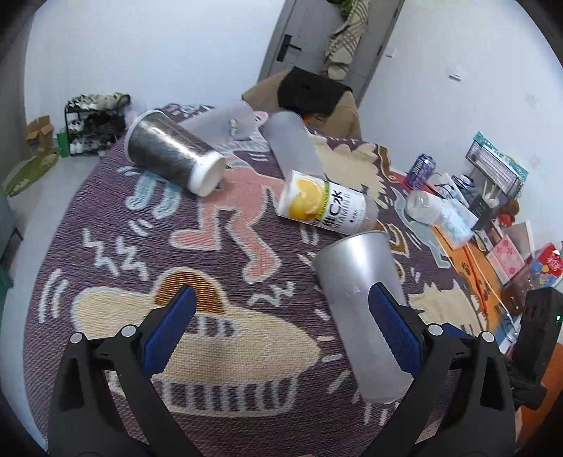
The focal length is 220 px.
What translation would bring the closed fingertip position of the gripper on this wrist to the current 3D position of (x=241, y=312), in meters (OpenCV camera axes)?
(-0.036, 0.045, 0.054)

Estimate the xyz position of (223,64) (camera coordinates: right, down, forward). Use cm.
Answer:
(-43.3, -119.2, 123.5)

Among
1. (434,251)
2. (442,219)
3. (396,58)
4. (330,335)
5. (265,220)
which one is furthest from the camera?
(396,58)

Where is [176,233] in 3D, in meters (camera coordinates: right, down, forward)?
(-0.118, 0.009, 0.223)

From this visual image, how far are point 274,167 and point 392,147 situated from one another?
1.25 metres

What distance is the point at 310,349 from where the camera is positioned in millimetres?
177

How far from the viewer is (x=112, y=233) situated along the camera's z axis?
7.40 inches

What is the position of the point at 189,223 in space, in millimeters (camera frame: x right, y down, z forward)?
(-108, -2, 239)

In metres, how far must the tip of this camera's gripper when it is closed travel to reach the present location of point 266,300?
0.08

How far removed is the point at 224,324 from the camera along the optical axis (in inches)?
6.73

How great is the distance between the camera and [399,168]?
3.990 ft

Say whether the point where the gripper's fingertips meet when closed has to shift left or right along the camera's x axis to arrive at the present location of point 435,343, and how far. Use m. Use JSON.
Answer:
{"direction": "right", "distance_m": 0.057}

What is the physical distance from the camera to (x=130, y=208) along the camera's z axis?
219 mm

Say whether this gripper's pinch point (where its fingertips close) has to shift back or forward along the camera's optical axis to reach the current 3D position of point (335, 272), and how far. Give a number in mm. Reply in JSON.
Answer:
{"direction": "forward", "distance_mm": 60}

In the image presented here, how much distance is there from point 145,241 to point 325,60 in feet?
5.63

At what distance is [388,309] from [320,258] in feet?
0.38

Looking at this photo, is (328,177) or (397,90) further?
(397,90)

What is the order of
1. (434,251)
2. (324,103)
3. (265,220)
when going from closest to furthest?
(265,220) < (434,251) < (324,103)

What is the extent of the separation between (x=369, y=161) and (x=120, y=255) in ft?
1.95

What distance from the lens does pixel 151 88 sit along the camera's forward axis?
1217 millimetres

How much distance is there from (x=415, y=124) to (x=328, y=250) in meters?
1.34

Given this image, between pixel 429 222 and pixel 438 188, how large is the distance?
0.41 metres

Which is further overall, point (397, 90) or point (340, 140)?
point (397, 90)

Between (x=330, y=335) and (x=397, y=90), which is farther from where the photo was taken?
(x=397, y=90)

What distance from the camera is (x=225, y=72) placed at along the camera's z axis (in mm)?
1288

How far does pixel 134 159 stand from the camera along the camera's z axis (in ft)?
0.80

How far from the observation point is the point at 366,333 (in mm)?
163
